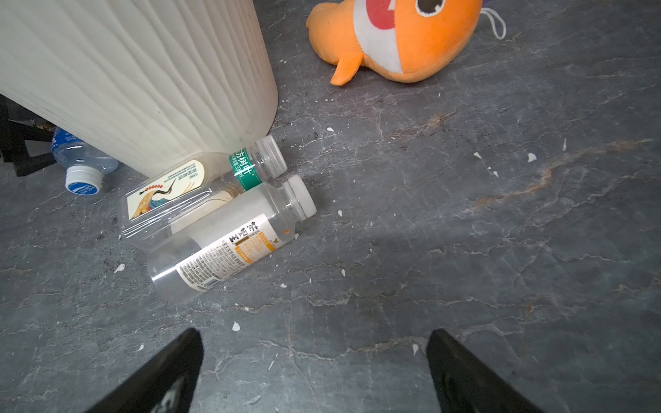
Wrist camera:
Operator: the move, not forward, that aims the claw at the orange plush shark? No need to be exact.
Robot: Shift it 0.09 m right and 0.12 m up.
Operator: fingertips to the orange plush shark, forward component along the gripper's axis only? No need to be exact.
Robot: 0.20 m ahead.
